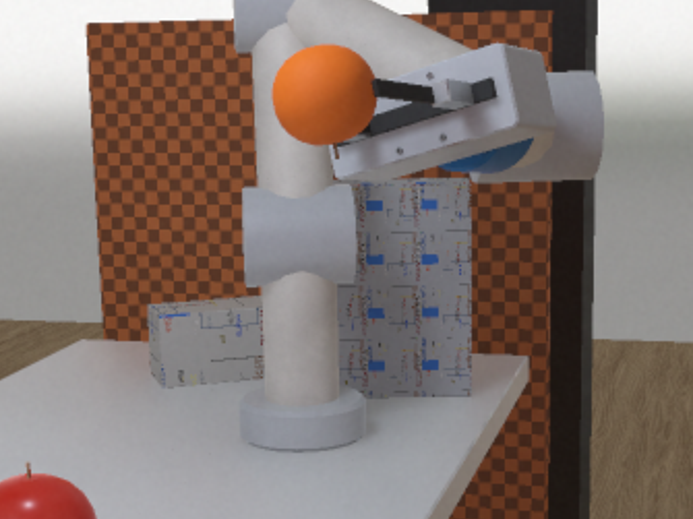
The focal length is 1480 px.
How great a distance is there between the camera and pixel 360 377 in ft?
4.621

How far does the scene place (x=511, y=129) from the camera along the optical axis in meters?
0.972

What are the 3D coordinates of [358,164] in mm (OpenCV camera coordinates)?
(8, -65, 1028)

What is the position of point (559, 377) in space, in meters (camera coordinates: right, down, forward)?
(0.358, 0.198, 2.496)

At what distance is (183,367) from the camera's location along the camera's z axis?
1468 mm

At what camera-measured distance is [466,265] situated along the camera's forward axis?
54.64 inches

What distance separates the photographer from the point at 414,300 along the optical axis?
54.91 inches

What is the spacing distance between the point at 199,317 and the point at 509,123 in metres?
0.576

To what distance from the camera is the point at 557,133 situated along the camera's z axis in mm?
1123

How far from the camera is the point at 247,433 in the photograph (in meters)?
1.255

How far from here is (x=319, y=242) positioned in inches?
47.96

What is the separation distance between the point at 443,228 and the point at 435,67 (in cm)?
40.1

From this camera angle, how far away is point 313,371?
4.088 feet

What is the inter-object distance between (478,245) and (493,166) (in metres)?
0.594

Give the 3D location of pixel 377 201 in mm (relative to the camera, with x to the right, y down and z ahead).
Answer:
(29, -53, 1381)
